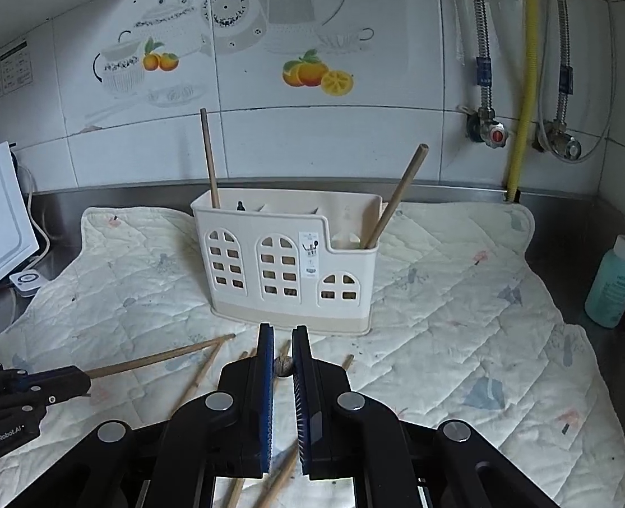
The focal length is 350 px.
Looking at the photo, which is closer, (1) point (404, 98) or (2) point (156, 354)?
(2) point (156, 354)

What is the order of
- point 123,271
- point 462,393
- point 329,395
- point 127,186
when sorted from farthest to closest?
point 127,186, point 123,271, point 462,393, point 329,395

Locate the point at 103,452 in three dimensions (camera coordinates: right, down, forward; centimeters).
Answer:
(-4.3, 4.3, 5.5)

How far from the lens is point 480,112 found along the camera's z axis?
16.05 inches

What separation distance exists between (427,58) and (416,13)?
0.223 feet

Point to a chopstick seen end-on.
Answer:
(282, 365)

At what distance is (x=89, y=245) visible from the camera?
1.827ft

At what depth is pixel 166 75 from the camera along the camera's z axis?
45.1 cm

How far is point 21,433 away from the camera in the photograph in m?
0.112

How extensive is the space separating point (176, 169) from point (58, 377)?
1.391 feet

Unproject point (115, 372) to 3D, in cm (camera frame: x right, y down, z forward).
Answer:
(-21.1, 13.1, 31.5)

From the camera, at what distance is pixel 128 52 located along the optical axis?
0.431 metres

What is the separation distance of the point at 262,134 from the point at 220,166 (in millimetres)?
88

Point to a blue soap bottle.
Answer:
(616,277)

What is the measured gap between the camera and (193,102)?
1.549ft

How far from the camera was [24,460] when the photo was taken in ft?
0.639

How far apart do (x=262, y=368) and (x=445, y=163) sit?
47.7cm

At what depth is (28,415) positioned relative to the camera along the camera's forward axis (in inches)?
4.82

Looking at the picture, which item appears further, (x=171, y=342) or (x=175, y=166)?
(x=175, y=166)
